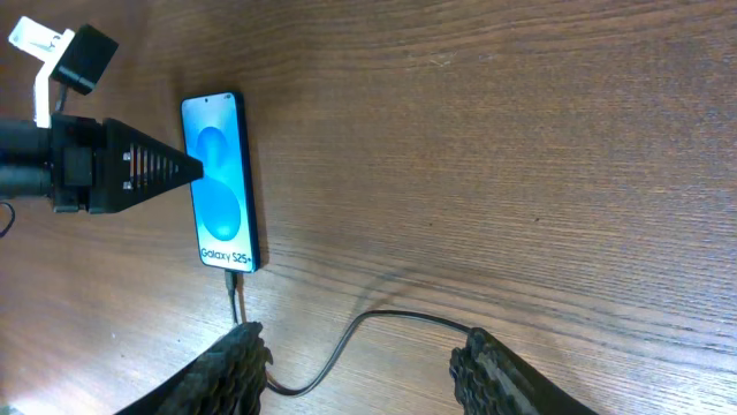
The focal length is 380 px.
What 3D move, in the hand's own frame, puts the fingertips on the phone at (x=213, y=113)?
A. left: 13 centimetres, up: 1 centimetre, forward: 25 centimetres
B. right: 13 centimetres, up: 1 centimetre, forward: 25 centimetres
A. left: 13 centimetres, up: 1 centimetre, forward: 25 centimetres

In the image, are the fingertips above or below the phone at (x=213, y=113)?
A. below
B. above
A. below

